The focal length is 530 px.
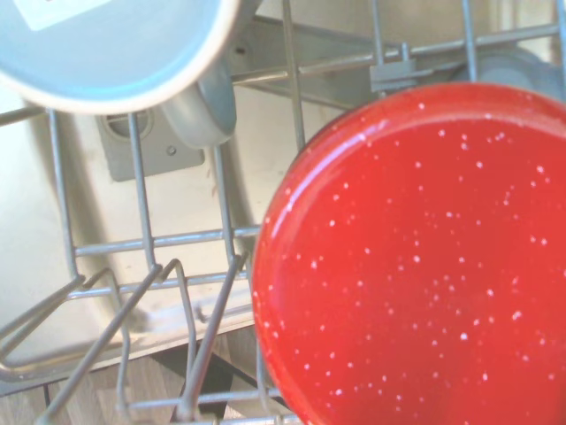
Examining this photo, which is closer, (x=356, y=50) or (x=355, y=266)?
(x=355, y=266)

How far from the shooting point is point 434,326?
0.117m

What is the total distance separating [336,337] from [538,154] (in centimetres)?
5.7

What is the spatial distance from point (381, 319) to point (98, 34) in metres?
0.091

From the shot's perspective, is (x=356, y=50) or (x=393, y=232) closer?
(x=393, y=232)

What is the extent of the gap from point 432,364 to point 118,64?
100 millimetres

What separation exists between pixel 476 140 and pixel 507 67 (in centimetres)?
10.5

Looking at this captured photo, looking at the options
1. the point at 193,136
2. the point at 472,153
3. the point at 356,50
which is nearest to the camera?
the point at 472,153

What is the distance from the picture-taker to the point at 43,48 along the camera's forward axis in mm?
125

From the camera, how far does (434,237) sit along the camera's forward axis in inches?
4.46

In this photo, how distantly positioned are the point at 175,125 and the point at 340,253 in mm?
78

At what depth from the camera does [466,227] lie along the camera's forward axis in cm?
11.2

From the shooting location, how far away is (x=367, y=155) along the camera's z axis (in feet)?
0.362

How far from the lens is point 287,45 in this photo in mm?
202

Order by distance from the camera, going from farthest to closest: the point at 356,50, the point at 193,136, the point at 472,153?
the point at 356,50, the point at 193,136, the point at 472,153

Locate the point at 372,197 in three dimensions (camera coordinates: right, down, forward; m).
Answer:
(0.017, -0.004, 0.112)

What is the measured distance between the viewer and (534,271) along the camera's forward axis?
4.45 inches

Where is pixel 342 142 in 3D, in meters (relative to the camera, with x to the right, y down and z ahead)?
(0.011, -0.016, 0.112)

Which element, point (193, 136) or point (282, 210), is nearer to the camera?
point (282, 210)

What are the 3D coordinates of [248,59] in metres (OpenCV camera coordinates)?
(-0.019, -0.069, 0.235)

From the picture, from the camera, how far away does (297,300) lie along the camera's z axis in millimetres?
118

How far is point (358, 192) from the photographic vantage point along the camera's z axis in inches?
4.41

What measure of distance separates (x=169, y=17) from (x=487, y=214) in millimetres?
82
